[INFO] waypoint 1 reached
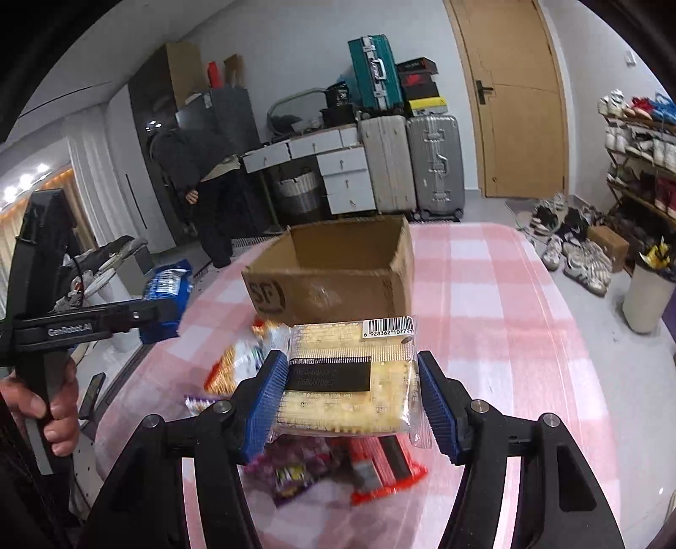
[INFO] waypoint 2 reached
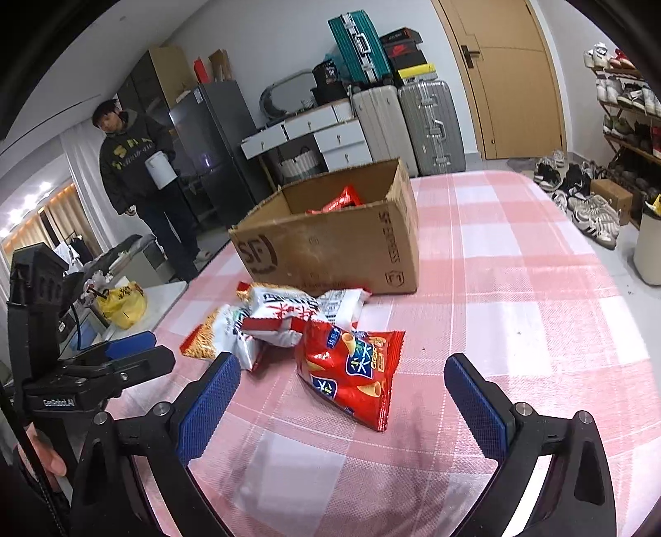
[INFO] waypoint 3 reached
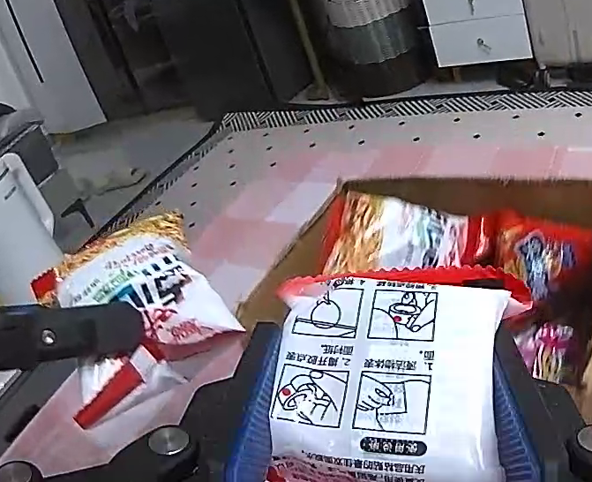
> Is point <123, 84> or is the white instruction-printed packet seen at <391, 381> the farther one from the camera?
Point <123, 84>.
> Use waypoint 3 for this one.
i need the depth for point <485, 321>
10.2 centimeters.
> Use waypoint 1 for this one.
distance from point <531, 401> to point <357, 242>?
31.8 centimeters.
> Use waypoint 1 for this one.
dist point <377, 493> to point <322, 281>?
20.2 centimeters.
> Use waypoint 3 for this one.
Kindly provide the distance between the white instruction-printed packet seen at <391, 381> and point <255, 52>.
228.3 centimeters.
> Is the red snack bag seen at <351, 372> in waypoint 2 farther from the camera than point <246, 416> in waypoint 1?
Yes.
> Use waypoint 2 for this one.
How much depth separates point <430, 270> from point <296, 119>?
129.5 centimeters.
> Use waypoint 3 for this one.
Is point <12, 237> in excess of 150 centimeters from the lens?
No.
